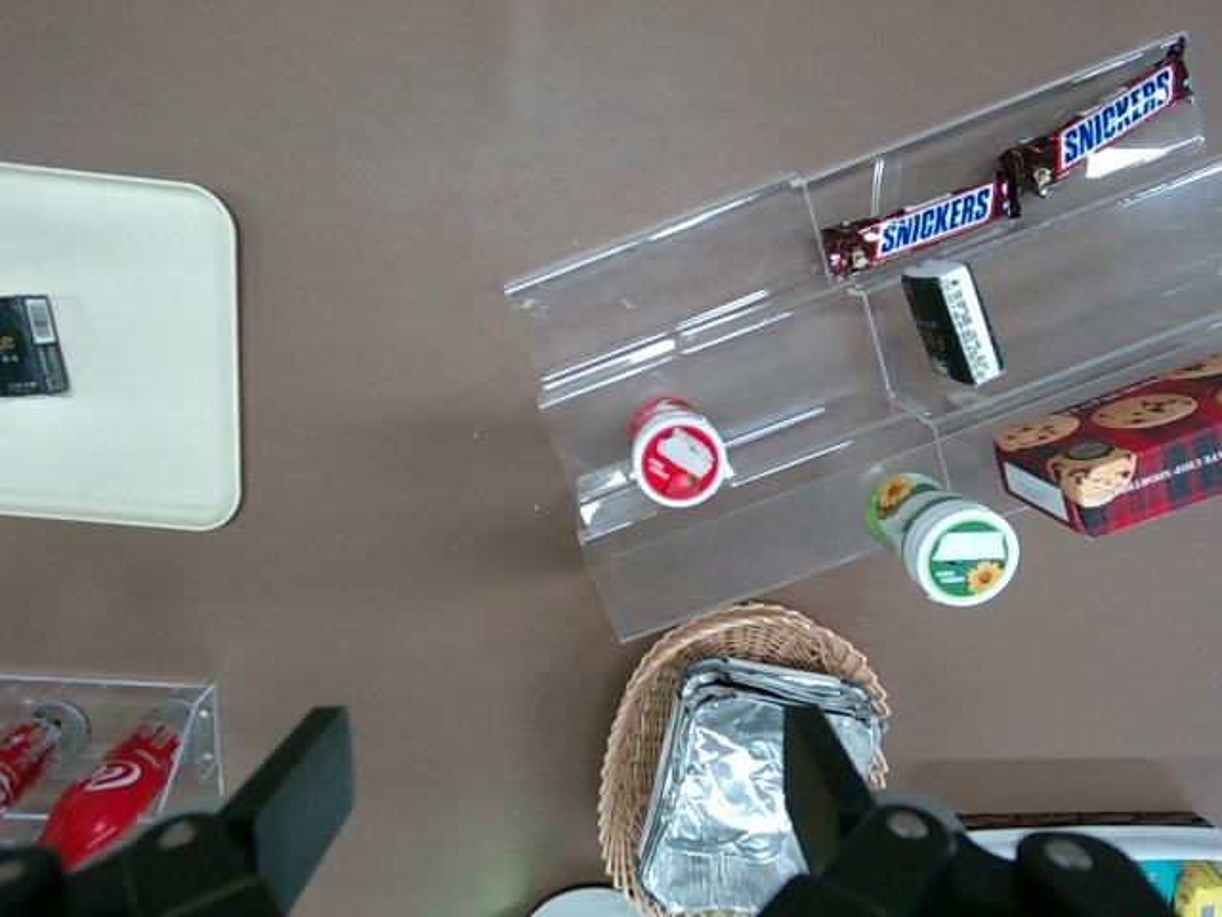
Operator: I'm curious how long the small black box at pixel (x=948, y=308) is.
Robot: 3.1 inches
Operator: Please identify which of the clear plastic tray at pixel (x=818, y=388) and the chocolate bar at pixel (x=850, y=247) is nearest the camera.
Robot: the chocolate bar
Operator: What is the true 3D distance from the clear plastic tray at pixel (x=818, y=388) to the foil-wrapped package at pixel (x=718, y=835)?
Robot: 13.5 inches
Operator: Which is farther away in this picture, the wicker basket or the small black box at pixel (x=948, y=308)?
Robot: the wicker basket
